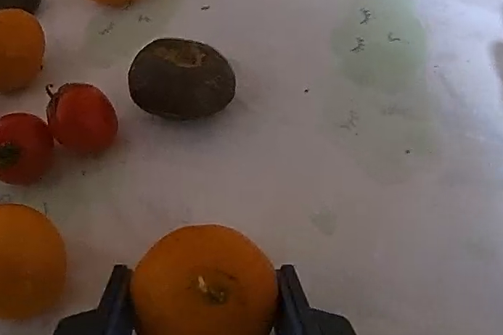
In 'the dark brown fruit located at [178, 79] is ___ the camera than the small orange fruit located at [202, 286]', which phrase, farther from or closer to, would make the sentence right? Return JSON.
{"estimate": "farther from"}
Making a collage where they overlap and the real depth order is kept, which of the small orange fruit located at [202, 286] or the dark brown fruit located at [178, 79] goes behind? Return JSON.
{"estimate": "the dark brown fruit"}
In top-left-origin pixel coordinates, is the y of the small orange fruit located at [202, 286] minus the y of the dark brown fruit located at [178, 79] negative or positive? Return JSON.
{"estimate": "positive"}
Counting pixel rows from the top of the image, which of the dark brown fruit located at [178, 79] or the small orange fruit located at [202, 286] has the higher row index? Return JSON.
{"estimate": "the small orange fruit"}
